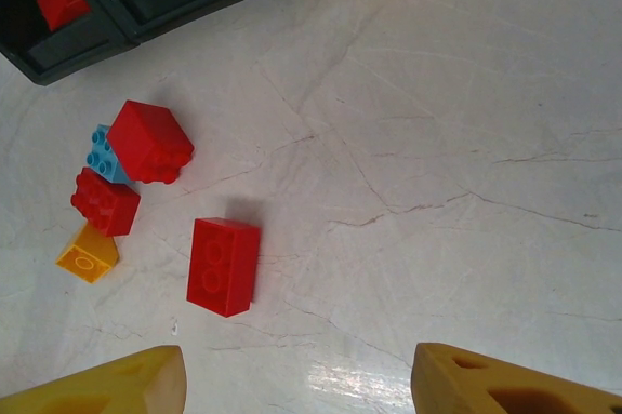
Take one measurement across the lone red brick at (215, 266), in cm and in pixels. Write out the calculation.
Real span ≈ 3.8 cm
Edge pixels: (189, 264), (256, 271)
Apparent span = √((256 − 189)² + (271 − 264)²) = 67 px
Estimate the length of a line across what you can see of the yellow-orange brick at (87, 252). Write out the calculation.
Real span ≈ 3.3 cm
Edge pixels: (72, 241), (109, 269)
Apparent span = √((109 − 72)² + (269 − 241)²) = 46 px
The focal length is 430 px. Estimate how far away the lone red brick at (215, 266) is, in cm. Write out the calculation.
Distance = focal length × real span ÷ apparent span = 430 × 3.8 ÷ 67 = 24.4 cm
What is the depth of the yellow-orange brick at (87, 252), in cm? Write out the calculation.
Distance = focal length × real span ÷ apparent span = 430 × 3.3 ÷ 46 = 30.8 cm
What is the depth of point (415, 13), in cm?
18.8
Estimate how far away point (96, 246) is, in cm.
30.6
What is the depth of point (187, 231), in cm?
27.5
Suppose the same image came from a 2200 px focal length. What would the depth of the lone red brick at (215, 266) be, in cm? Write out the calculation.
Distance = focal length × real span ÷ apparent span = 2200 × 3.8 ÷ 67 = 124.8 cm
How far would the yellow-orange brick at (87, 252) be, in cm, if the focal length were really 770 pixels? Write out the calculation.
Distance = focal length × real span ÷ apparent span = 770 × 3.3 ÷ 46 = 55.2 cm
